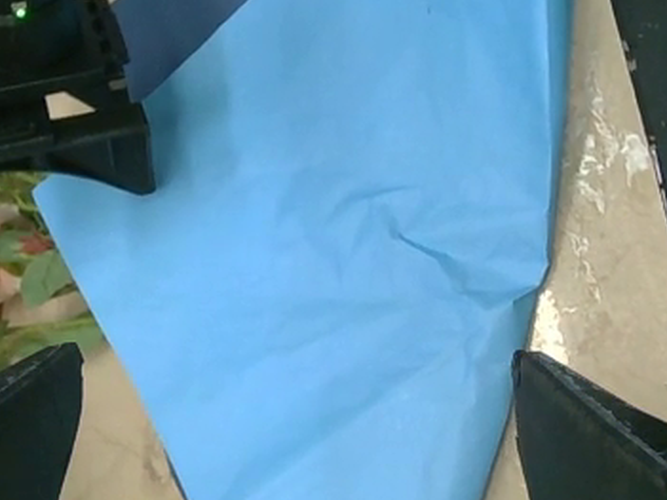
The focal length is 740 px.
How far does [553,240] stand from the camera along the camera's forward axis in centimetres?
39.5

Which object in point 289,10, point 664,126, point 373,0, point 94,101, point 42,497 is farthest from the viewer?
point 289,10

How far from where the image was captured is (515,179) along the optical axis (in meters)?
0.376

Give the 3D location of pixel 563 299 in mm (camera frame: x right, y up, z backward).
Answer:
(121, -26, -390)

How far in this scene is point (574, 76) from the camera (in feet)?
1.311

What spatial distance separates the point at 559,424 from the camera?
118mm

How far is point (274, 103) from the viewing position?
1.548 feet

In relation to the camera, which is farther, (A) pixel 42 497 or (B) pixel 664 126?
(B) pixel 664 126

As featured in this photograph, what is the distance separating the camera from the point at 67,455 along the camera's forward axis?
14.0 cm

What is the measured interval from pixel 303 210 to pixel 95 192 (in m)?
0.154

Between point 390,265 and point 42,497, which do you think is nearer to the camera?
point 42,497

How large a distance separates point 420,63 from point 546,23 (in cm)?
8.5

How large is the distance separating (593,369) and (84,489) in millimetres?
362

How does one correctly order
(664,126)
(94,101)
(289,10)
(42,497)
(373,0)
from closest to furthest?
(42,497)
(664,126)
(94,101)
(373,0)
(289,10)

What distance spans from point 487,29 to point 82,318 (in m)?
0.337

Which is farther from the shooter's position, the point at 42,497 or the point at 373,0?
the point at 373,0

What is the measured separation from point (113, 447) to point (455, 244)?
0.291 meters

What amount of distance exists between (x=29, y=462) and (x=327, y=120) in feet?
1.155

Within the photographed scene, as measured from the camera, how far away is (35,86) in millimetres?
390

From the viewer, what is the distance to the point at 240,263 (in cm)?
46.0

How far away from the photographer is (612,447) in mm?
97

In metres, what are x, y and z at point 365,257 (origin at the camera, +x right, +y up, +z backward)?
(0.018, -0.004, -0.421)

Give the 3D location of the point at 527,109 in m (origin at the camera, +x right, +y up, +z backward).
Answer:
(0.099, 0.072, -0.378)
